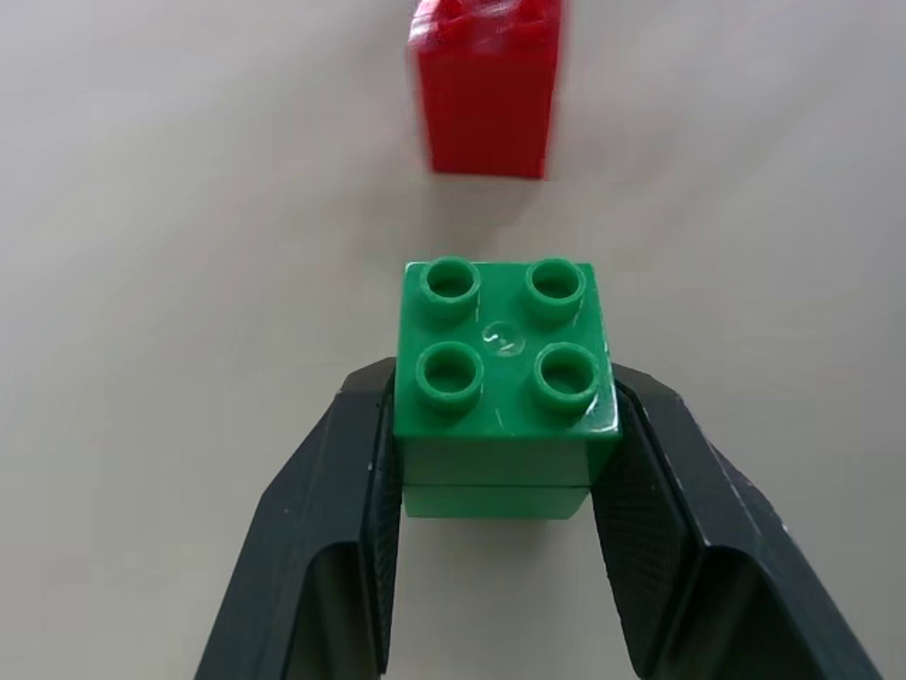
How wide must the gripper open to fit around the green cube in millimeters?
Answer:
31 mm.
